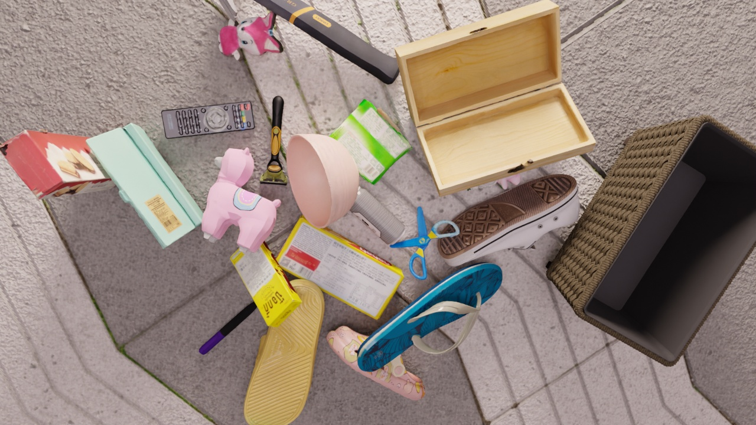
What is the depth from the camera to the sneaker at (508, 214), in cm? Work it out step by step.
Edge pixels: (439, 253), (578, 192)
True span parallel to the image plane ≈ 25.4 cm
Apparent span = √((578 - 439)² + (253 - 192)²) = 152 px
Focal length ≈ 540 px
Distance = focal length × true span / apparent span = 540 × 25.4 / 152 = 90.2 cm
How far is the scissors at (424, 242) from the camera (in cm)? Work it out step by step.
Edge pixels: (451, 221), (412, 275)
True span parallel to the image plane ≈ 11.1 cm
Apparent span = √((451 - 412)² + (275 - 221)²) = 67 px
Distance = focal length × true span / apparent span = 540 × 11.1 / 67 = 89.5 cm
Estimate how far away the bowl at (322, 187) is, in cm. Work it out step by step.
Edge pixels: (322, 135), (322, 228)
True span parallel to the image plane ≈ 14.5 cm
Apparent span = 228 - 135 = 93 px
Distance = focal length × true span / apparent span = 540 × 14.5 / 93 = 84.2 cm
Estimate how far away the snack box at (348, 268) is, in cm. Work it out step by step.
Edge pixels: (286, 239), (392, 297)
True span parallel to the image plane ≈ 20.2 cm
Apparent span = √((392 - 286)² + (297 - 239)²) = 121 px
Distance = focal length × true span / apparent span = 540 × 20.2 / 121 = 90.1 cm
